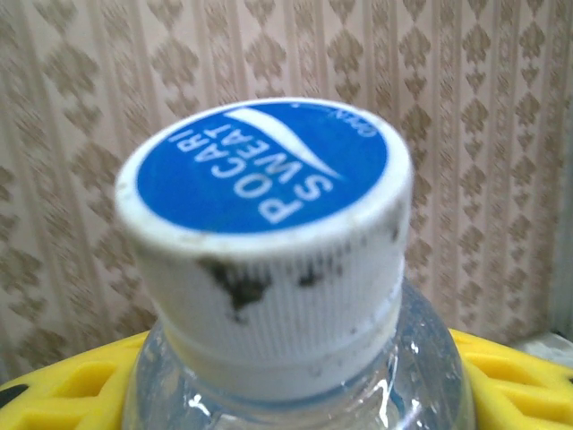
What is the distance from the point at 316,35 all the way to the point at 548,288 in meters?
0.853

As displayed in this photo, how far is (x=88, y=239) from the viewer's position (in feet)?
1.775

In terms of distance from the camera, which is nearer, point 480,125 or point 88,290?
point 88,290

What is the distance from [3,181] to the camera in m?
0.490

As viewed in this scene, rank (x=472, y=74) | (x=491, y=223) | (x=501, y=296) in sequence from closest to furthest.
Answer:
(x=472, y=74)
(x=491, y=223)
(x=501, y=296)

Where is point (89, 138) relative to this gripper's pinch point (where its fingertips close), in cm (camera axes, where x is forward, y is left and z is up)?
(41.7, 29.8, 14.8)

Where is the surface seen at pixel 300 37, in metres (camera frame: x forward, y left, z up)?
(0.569, -0.018, 0.292)

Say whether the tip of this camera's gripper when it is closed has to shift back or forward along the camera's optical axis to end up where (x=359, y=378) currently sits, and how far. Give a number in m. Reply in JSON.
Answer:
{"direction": "back", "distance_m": 0.026}

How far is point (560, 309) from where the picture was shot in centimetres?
89.6

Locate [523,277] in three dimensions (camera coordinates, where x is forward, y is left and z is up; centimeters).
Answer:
(85.5, -57.9, -15.3)

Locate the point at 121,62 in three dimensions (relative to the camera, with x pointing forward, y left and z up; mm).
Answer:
(501, 244, 222)

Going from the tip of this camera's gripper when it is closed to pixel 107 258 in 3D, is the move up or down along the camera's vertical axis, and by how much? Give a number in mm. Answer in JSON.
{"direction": "down", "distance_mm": 34}

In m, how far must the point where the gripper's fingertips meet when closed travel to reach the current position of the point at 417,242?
0.694

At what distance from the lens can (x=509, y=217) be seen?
0.796 m

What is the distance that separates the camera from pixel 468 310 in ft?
2.699

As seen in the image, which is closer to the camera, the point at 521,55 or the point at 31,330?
the point at 31,330

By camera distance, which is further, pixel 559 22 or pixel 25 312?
pixel 559 22

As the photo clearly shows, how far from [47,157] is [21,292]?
0.213 meters

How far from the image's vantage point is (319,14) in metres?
0.569

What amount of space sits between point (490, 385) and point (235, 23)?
22.95 inches

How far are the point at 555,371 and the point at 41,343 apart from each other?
68.3 centimetres

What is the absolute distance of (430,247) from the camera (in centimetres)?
74.7

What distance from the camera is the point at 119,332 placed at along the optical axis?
0.588m

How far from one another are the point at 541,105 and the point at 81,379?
0.943 m

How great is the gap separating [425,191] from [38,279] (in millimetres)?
705

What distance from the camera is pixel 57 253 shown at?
53.2 cm

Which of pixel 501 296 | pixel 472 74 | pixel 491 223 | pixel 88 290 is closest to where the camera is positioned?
pixel 88 290
